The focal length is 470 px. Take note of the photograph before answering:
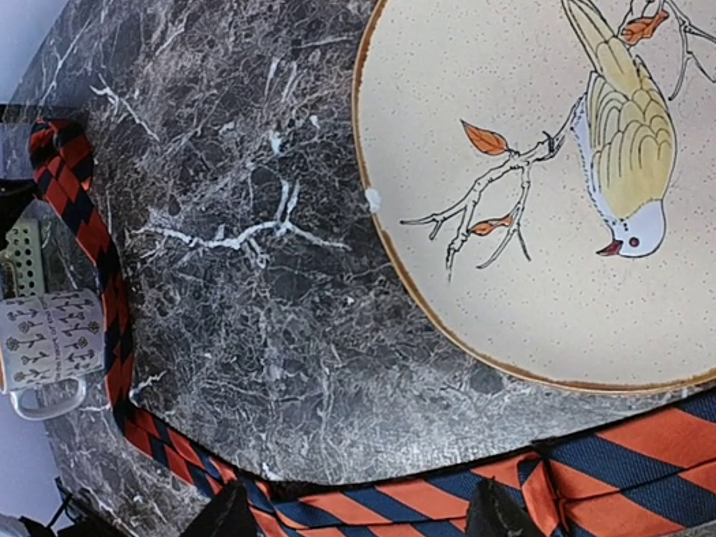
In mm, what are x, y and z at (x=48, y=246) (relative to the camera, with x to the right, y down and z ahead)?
(-406, -29, 520)

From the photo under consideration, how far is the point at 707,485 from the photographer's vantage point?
0.452 feet

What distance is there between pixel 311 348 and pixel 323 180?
9.3cm

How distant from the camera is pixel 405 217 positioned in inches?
7.49

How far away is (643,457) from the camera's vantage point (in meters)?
0.155

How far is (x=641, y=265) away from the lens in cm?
14.6

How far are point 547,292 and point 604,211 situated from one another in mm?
37

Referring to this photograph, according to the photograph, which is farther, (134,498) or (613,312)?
(134,498)

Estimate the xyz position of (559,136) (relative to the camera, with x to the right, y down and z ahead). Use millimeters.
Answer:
(75, -49, 159)

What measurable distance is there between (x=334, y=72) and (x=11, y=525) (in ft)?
2.257

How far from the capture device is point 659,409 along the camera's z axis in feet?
0.503

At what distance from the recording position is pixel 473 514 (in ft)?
0.302

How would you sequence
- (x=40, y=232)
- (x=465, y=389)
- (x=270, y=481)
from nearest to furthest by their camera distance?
(x=465, y=389) → (x=270, y=481) → (x=40, y=232)

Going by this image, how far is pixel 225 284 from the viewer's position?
0.976ft

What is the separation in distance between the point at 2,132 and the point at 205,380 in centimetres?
73.8

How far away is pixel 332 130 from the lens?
0.233 metres

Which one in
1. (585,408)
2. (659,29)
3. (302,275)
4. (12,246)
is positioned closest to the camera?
(659,29)

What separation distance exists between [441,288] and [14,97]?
0.810 m

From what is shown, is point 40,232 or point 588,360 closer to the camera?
point 588,360

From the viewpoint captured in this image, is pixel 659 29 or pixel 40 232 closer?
pixel 659 29

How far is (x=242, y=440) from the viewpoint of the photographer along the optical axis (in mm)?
310

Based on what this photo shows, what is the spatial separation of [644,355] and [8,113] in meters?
0.927

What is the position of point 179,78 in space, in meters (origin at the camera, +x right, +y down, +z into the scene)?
(-0.132, -0.141, 0.309)
